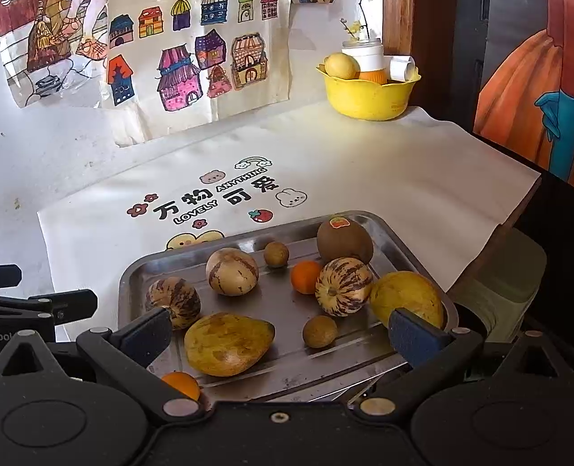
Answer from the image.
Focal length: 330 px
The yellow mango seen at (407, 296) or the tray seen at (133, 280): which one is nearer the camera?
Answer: The yellow mango
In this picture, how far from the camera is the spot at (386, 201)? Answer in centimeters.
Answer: 44.5 centimeters
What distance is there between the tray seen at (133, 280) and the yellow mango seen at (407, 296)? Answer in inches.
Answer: 10.8 inches
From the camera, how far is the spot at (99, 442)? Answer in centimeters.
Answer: 4.1 centimeters
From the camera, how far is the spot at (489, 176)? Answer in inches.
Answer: 19.4 inches
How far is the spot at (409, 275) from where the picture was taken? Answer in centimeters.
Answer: 26.7 centimeters
